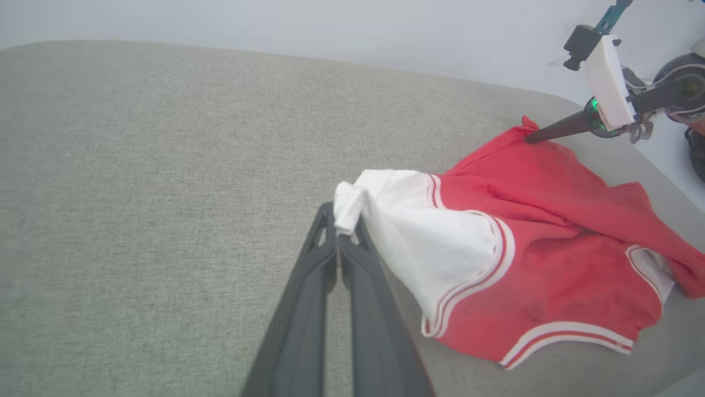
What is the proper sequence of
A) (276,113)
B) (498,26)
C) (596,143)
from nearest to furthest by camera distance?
(276,113) → (596,143) → (498,26)

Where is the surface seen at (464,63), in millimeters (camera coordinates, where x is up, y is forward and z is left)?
(320, 710, -294)

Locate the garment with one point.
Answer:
[551,243]

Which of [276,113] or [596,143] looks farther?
[596,143]

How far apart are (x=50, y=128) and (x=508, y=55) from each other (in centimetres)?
89.7

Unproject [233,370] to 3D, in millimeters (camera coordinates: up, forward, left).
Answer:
(-112, 157, 72)

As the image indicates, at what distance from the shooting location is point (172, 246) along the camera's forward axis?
18.9cm

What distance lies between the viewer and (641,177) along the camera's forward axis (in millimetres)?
415

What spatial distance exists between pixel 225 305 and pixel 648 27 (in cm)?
121.4

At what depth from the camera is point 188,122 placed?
0.268 m

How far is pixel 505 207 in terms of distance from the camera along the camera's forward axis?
0.808 feet

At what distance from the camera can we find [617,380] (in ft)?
0.704

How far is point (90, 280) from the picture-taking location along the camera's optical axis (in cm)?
16.7

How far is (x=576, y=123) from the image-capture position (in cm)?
29.8

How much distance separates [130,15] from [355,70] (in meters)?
0.472

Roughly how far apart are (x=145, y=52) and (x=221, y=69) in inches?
4.29

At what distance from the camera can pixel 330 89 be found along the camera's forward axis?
14.49 inches

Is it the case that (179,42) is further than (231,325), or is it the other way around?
(179,42)
